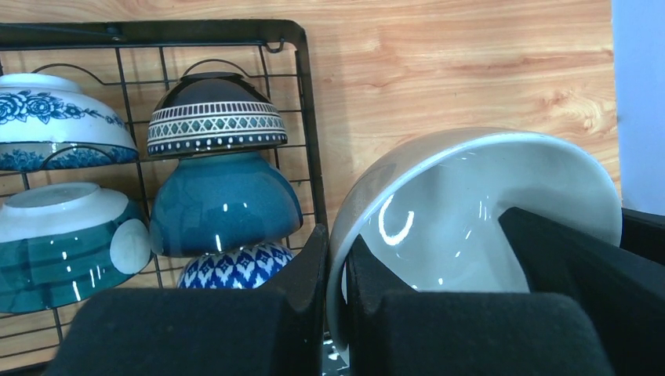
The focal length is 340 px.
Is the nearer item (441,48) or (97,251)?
(97,251)

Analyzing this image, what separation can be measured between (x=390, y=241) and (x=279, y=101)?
23.1 centimetres

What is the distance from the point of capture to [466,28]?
40.7cm

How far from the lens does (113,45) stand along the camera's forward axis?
29.8cm

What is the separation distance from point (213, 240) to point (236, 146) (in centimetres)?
6.7

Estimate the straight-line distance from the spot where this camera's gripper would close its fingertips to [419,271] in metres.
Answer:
0.054

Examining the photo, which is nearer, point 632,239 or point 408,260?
point 632,239

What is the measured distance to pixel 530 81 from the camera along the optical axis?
435mm

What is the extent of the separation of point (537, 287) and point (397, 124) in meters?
0.280

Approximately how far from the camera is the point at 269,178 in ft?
0.869

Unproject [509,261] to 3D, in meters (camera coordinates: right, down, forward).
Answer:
(0.083, 0.034, 0.164)

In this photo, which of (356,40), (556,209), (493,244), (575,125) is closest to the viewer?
(556,209)

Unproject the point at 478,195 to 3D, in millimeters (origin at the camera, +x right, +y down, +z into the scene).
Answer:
(68, 2, 164)

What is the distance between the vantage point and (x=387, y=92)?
389 millimetres

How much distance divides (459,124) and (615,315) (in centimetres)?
33.6

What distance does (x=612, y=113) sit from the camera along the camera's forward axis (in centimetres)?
47.4

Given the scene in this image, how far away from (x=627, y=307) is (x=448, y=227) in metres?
0.080

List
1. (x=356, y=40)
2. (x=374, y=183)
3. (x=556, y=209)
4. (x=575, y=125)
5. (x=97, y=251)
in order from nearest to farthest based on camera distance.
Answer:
(x=374, y=183)
(x=556, y=209)
(x=97, y=251)
(x=356, y=40)
(x=575, y=125)

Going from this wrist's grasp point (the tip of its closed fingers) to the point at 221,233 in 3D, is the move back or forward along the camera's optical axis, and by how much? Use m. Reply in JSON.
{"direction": "forward", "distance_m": 0.081}

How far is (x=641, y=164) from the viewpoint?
505 millimetres

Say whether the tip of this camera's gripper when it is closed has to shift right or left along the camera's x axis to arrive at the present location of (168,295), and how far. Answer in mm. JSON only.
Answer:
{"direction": "left", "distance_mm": 16}

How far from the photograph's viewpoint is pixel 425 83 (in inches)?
15.75

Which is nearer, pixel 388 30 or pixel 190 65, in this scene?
pixel 190 65

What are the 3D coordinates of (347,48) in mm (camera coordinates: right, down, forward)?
(9, -158, 373)

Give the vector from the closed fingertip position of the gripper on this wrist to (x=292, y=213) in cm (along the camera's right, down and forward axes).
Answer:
(-3.6, -0.1, 12.2)

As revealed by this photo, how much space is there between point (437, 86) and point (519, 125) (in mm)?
128

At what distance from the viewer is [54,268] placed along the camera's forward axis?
21.8 cm
